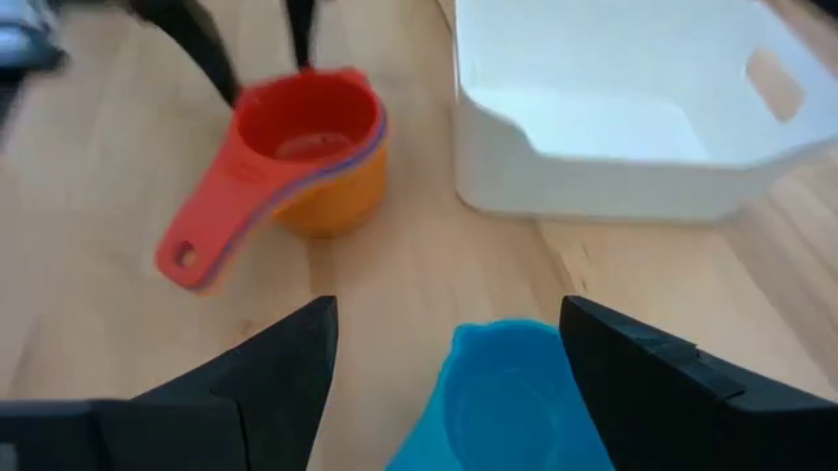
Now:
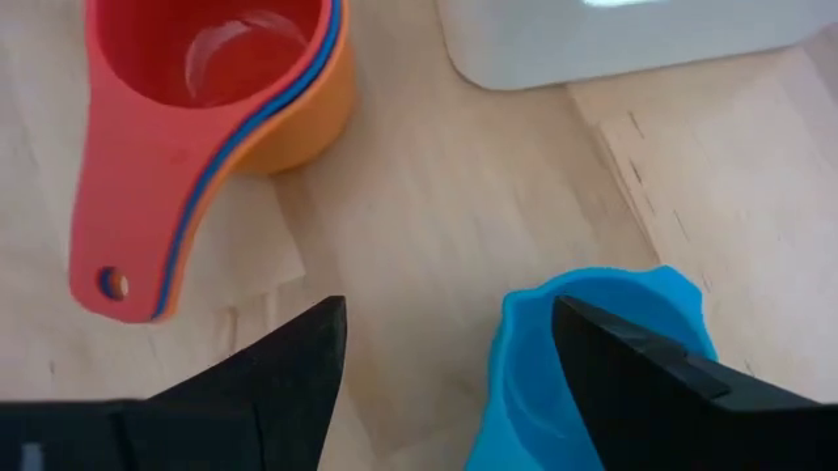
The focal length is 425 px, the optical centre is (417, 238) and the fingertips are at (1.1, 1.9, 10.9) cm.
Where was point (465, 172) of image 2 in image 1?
[451, 262]
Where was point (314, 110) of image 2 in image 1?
[354, 185]
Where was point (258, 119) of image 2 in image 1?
[317, 175]
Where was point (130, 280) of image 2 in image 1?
[197, 254]
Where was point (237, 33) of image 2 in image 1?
[314, 142]
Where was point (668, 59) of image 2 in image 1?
[613, 214]
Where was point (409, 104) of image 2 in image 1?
[419, 210]
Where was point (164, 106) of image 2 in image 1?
[262, 156]
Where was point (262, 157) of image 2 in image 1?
[309, 213]
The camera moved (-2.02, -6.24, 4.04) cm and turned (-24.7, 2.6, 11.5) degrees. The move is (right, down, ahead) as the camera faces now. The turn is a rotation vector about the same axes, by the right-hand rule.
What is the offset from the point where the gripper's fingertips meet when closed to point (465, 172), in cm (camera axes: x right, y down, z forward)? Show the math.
In image 1: (451, 262)
Lens distortion: small
Corrected for the turn = (451, 262) rotated by (24.7, -2.6, -11.5) degrees = (418, 66)
Parallax in y = 66 - 172 = -106 px
Pixels from centre = 66 - 238 = -172 px
Depth = (focal length × move down - pixels from centre × move ahead) / parallax = (425 × (-6.24) - (-172) × 4.04) / (-106) = (-2652 - (-694.88)) / (-106) = -1957.12 / (-106) = 18.5 cm
Right of the camera = (x - centre x) × depth / focal length = (465 - 417) × 18.5 / 425 = 2.1 cm
Down from the camera = (y - centre y) × depth / focal length = (172 - 238) × 18.5 / 425 = -2.9 cm
Offset = (right, down, depth) - fingertips = (2.1, -2.9, 18.5) - (1.1, 1.9, 10.9) = (1.0, -4.8, 7.6) cm
Is that point where the fingertips would close? no
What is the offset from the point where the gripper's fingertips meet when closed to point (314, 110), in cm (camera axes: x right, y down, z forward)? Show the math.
In image 1: (354, 185)
Lens distortion: small
Corrected for the turn = (354, 185) rotated by (24.7, -2.6, -11.5) degrees = (291, -6)
Parallax in y = -6 - 110 = -116 px
Pixels from centre = -6 - 238 = -244 px
Depth = (focal length × move down - pixels from centre × move ahead) / parallax = (425 × (-6.24) - (-244) × 4.04) / (-116) = (-2652 - (-985.76)) / (-116) = -1666.24 / (-116) = 14.4 cm
Right of the camera = (x - centre x) × depth / focal length = (314 - 417) × 14.4 / 425 = -3.5 cm
Down from the camera = (y - centre y) × depth / focal length = (110 - 238) × 14.4 / 425 = -4.3 cm
Offset = (right, down, depth) - fingertips = (-3.5, -4.3, 14.4) - (1.1, 1.9, 10.9) = (-4.6, -6.2, 3.5) cm
Is that point where the fingertips would close? no
